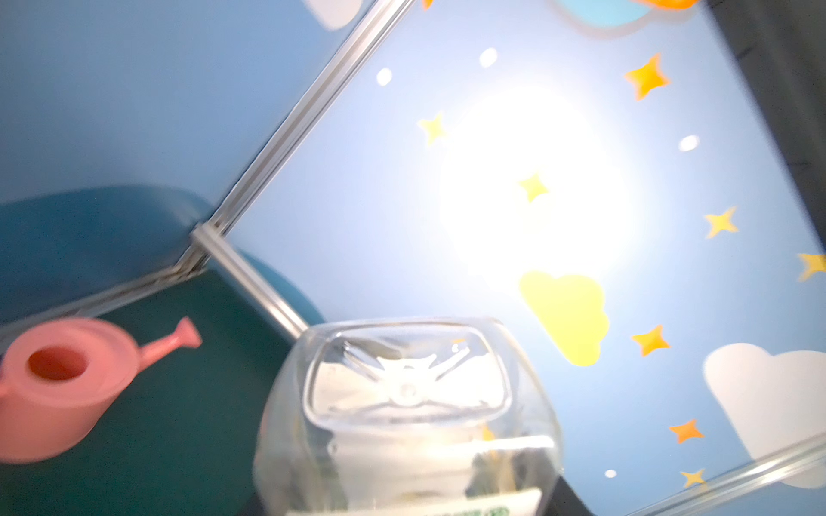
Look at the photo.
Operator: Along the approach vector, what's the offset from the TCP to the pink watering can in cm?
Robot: About 17.4 cm.
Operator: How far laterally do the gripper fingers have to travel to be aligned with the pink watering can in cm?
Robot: Left: 34.0 cm.
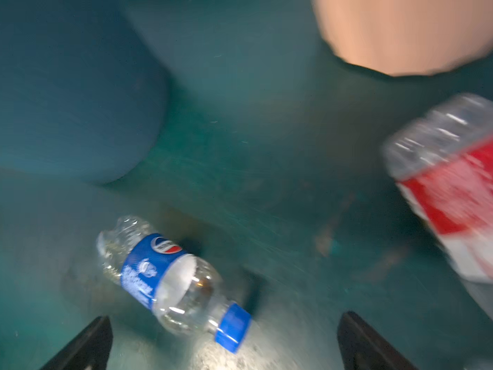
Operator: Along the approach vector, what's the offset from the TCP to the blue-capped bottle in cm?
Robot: About 7.3 cm.
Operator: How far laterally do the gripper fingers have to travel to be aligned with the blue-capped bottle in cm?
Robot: Left: 3.1 cm.
